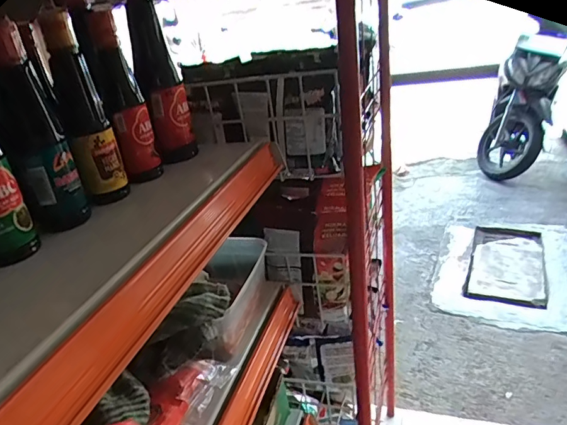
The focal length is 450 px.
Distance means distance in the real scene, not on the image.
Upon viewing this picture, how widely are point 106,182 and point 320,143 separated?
10.30 inches

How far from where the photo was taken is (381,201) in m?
0.966

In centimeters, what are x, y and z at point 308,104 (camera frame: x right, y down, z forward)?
(3.0, -12.9, 54.0)

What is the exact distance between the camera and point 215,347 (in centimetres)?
48.1

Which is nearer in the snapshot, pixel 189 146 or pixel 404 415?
pixel 189 146

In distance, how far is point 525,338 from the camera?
1.729 metres

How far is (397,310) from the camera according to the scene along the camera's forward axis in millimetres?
1941

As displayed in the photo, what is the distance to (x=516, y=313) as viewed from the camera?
72.99 inches

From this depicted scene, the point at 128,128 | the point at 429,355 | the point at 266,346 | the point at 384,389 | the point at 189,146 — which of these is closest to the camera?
the point at 128,128

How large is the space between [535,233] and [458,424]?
1523 millimetres

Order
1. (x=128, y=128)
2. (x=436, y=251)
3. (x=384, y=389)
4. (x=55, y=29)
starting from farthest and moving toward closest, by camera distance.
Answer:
(x=436, y=251), (x=384, y=389), (x=128, y=128), (x=55, y=29)

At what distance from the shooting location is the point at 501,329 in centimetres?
179.0

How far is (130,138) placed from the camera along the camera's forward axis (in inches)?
17.41

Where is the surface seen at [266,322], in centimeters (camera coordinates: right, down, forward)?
(-2.2, 14.2, 59.0)

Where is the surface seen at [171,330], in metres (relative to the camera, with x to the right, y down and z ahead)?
(-0.105, 0.110, 0.424)

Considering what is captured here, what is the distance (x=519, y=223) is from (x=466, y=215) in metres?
0.301

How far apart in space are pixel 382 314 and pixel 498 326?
3.249ft

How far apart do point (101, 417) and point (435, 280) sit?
1.989m

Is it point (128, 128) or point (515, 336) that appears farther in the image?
point (515, 336)

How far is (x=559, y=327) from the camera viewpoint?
177.1cm

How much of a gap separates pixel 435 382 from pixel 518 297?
0.647 metres

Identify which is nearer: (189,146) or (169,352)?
(169,352)

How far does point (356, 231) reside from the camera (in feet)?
1.982
